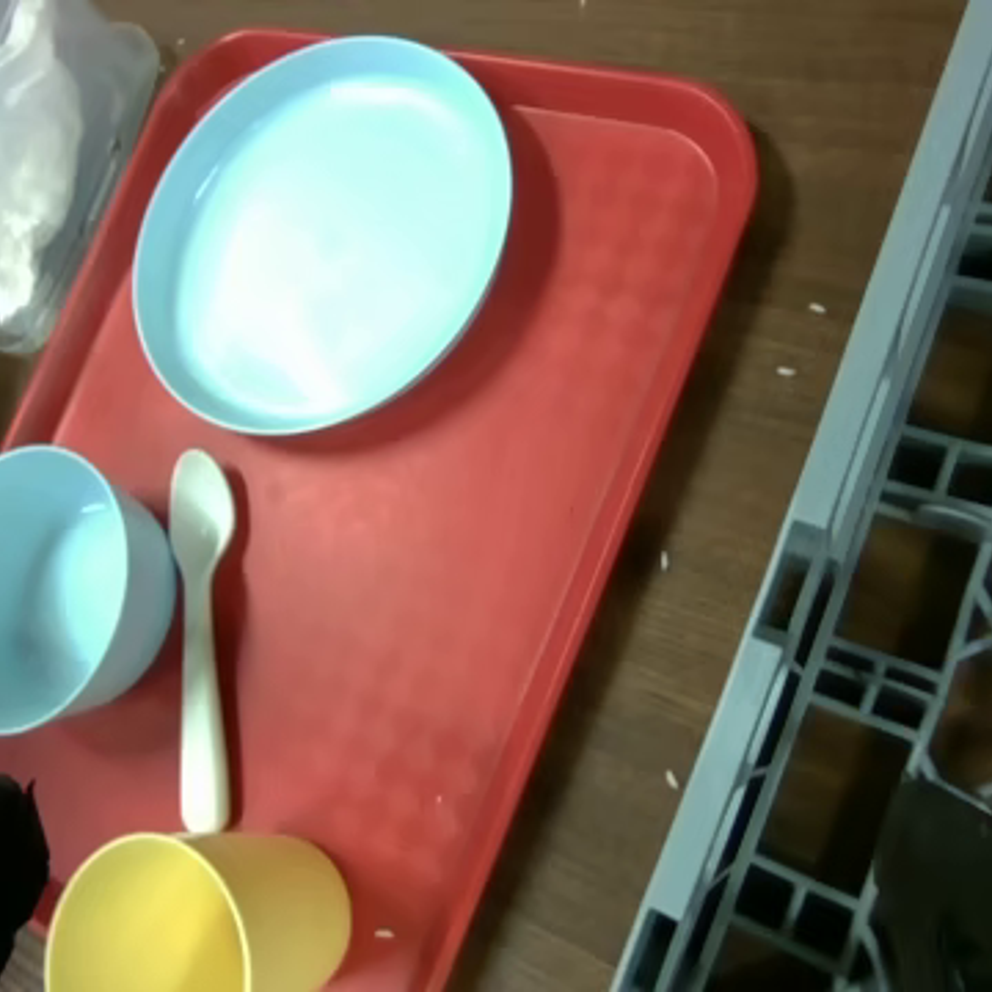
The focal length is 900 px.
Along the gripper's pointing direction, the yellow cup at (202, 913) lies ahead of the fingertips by 15.4 cm.
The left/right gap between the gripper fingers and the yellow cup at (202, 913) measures 9.1 cm to the left.
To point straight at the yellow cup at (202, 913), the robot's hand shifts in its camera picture down.
